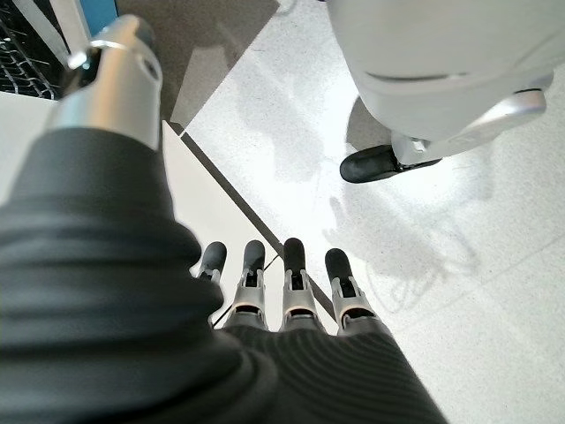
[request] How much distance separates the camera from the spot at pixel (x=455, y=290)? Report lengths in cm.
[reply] Around 55.0 cm
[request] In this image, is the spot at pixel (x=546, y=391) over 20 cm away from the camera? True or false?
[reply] True
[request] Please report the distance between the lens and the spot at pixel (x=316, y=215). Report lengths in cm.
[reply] Around 62.2 cm
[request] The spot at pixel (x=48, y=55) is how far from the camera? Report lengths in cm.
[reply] Around 55.3 cm
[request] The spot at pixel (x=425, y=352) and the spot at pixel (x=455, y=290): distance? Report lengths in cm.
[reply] Around 14.4 cm
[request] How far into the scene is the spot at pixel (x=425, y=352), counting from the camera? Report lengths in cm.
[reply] Around 57.6 cm
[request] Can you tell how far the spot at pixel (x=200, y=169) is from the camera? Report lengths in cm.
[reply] Around 60.1 cm
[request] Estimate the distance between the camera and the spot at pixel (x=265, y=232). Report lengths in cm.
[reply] Around 65.5 cm
